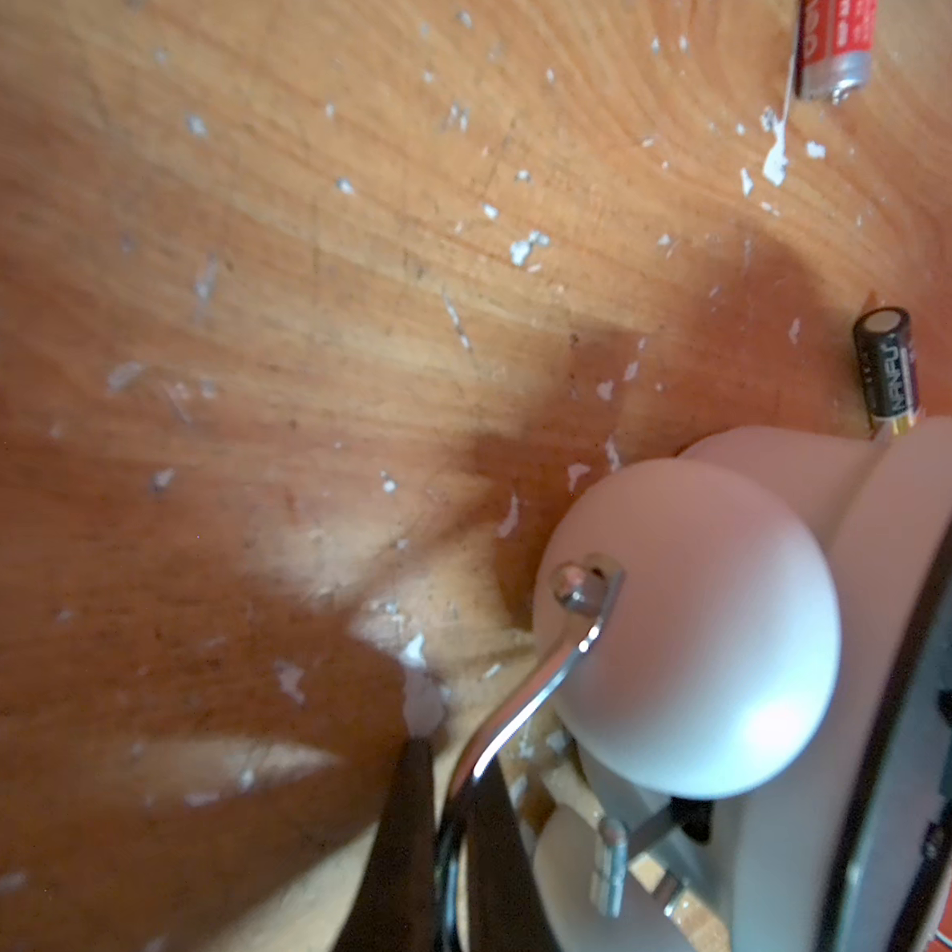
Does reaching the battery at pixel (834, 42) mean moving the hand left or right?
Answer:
Confirmed: right.
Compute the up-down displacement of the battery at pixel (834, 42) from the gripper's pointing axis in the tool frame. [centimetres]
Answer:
It's 11.3 centimeters up.
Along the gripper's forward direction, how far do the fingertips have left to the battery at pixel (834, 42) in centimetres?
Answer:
About 8.5 centimeters along the axis.
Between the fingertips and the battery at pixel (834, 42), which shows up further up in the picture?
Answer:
The battery at pixel (834, 42) is further up in the picture.
